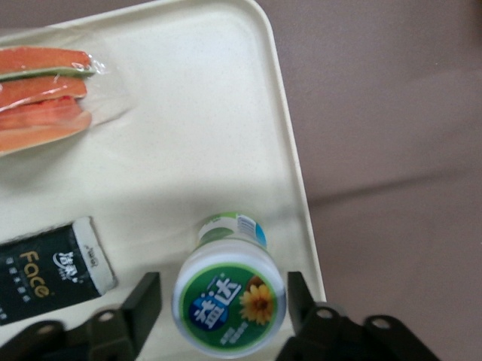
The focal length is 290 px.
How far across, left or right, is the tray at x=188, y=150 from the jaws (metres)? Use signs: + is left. +0.030
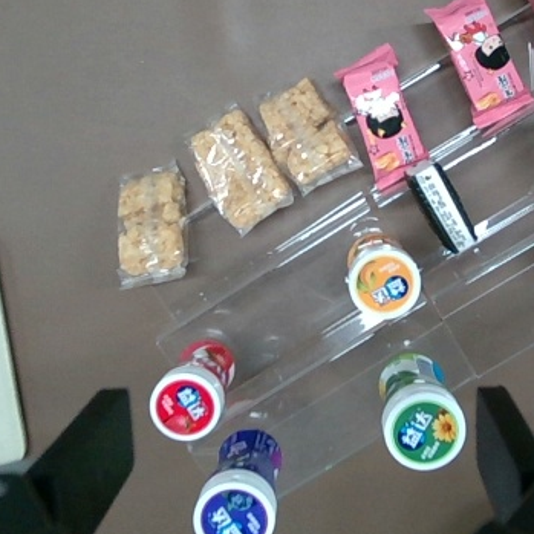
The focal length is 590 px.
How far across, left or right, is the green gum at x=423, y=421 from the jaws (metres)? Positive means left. -0.059
